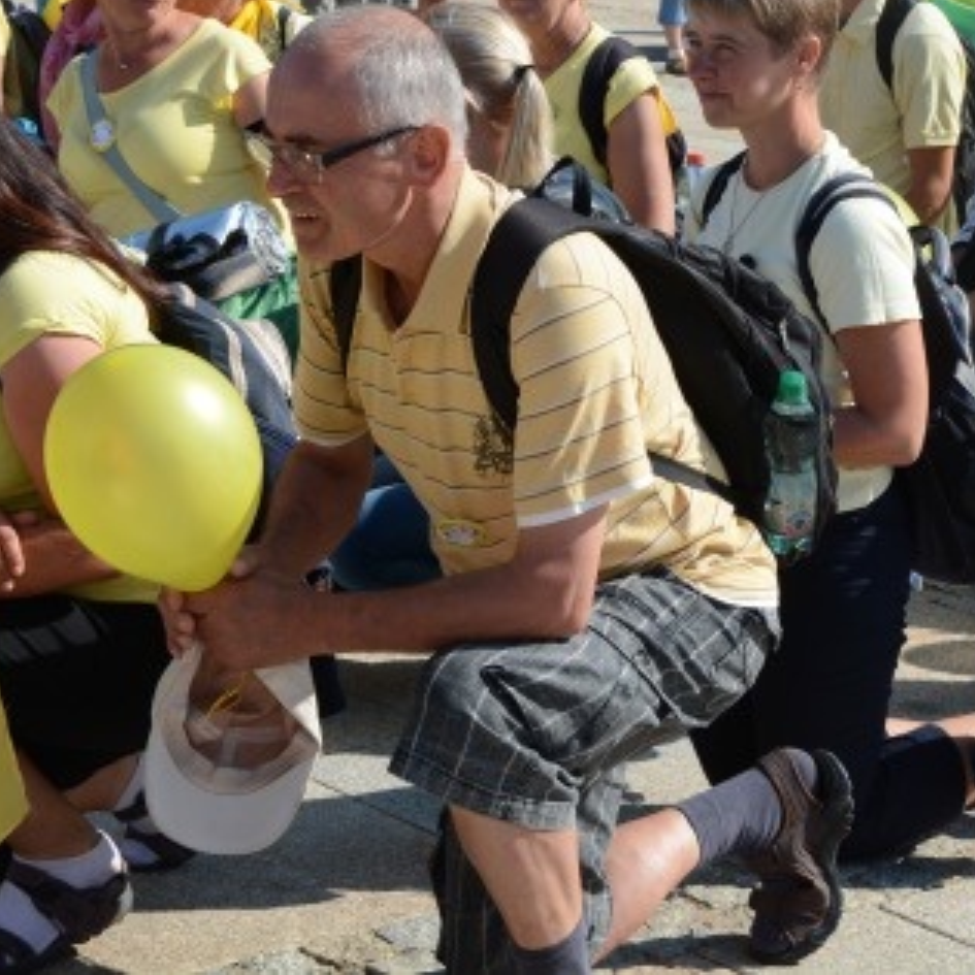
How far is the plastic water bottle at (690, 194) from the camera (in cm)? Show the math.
Edges: (699, 151), (684, 237)
Actual span ~ 21.9 cm
Apparent span = sqrt((699 - 684)**2 + (237 - 151)**2) = 87 px
Focal length ~ 2800 px
Depth = focal length * actual span / apparent span = 2800 * 21.9 / 87 = 704.8 cm
